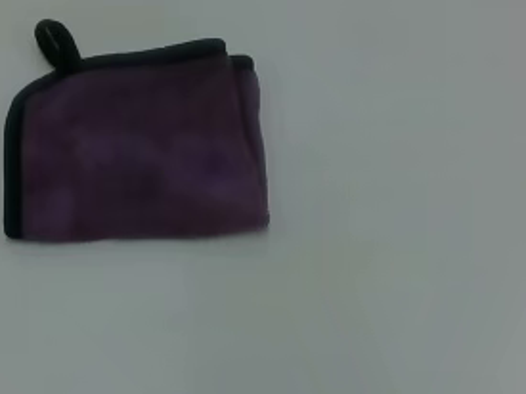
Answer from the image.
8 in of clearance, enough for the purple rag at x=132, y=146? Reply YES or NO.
YES
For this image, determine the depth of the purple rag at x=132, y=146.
22.6 in
